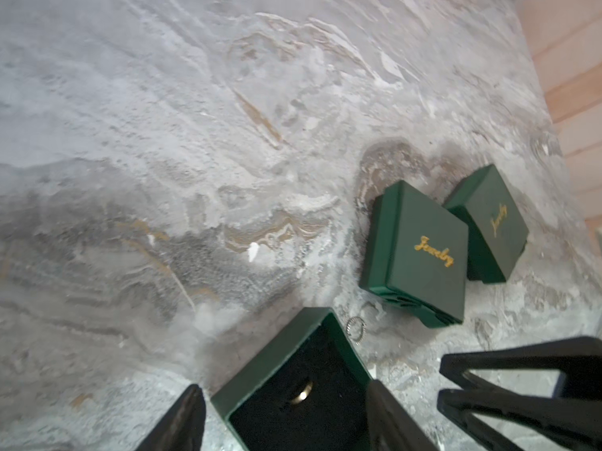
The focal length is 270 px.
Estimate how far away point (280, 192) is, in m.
0.197
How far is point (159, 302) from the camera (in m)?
0.150
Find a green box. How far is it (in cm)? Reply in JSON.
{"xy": [416, 260], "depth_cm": 19.9}
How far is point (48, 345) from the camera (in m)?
0.126
